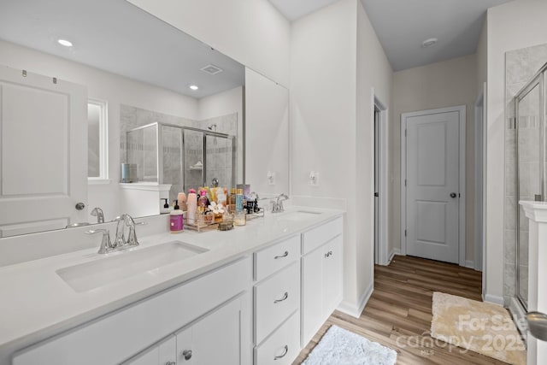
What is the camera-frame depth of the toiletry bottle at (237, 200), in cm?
182.6
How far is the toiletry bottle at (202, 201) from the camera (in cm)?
156.2
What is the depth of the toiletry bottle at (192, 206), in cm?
147.1
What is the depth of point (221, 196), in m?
1.678
